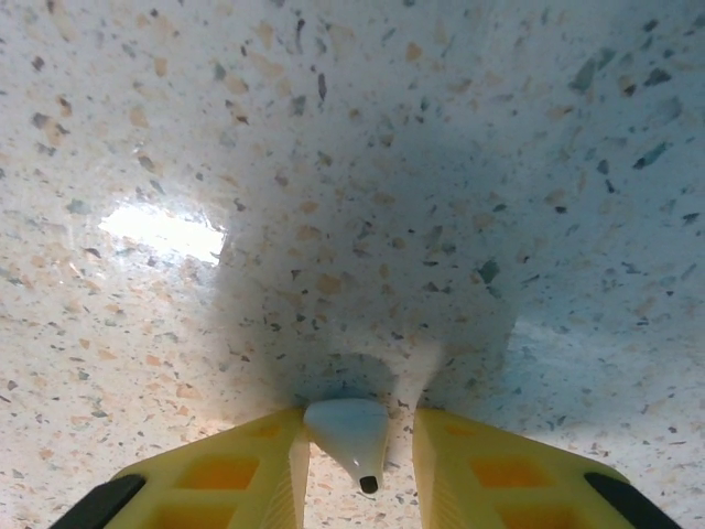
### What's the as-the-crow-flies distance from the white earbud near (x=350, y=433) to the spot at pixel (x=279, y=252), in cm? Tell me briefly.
About 3.7 cm.

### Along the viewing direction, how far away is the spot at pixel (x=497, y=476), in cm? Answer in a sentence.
I'd say 7.0 cm.

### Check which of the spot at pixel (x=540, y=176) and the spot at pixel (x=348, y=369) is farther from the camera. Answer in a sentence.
The spot at pixel (x=348, y=369) is farther.

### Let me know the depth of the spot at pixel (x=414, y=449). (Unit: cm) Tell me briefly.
Maybe 9.1 cm.

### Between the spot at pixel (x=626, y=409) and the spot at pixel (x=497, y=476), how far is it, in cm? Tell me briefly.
3.8 cm or so.

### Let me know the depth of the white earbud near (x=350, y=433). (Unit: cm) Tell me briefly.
8.1 cm, roughly.

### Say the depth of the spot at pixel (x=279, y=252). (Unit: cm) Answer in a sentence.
The spot at pixel (x=279, y=252) sits about 7.2 cm away.

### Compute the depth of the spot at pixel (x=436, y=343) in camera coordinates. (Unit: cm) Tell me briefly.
8.1 cm or so.

